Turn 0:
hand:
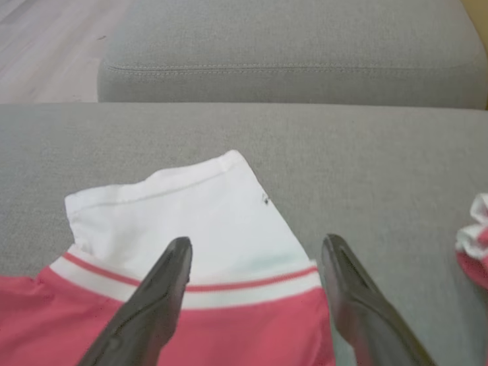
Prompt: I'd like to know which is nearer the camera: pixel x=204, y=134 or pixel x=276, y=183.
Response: Should be pixel x=276, y=183.

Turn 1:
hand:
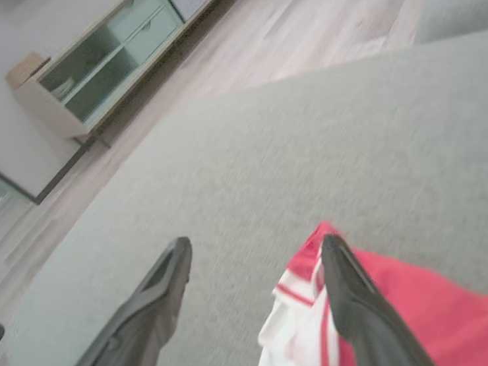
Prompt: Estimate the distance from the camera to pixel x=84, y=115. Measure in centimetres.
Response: I'd say 195.8 cm.

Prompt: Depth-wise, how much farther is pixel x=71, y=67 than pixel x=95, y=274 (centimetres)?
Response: 154.2 cm farther.

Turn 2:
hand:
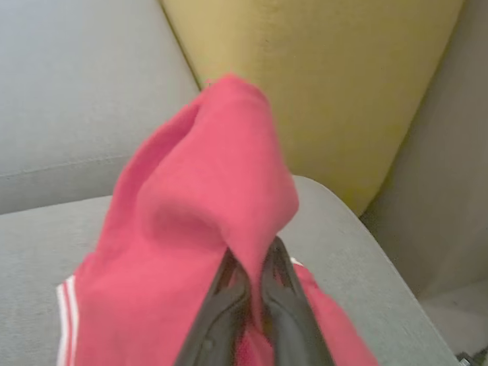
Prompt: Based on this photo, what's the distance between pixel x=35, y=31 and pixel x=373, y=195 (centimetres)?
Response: About 80.1 cm.

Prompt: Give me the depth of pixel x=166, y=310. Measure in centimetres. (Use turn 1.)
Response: Somewhere near 7.9 cm.

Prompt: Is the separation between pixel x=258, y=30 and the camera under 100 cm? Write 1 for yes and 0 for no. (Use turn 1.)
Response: 0

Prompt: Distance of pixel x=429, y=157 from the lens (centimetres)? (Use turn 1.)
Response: Roughly 21.2 cm.

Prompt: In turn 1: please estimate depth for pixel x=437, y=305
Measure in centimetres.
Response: That's 13.8 cm.

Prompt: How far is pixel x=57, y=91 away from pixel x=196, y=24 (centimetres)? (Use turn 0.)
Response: Approximately 80.1 cm.

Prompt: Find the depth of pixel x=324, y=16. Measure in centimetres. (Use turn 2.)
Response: About 39.1 cm from the camera.

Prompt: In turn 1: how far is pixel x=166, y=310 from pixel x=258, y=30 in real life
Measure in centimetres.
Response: 203.1 cm

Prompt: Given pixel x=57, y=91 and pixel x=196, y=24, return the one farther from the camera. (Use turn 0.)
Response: The farther one is pixel x=57, y=91.

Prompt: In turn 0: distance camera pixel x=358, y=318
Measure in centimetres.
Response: About 7.3 cm.

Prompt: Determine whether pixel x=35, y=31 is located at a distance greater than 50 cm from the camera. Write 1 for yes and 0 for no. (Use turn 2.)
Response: 1

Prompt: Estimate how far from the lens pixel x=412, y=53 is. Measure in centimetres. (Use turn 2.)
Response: Approximately 45.0 cm.

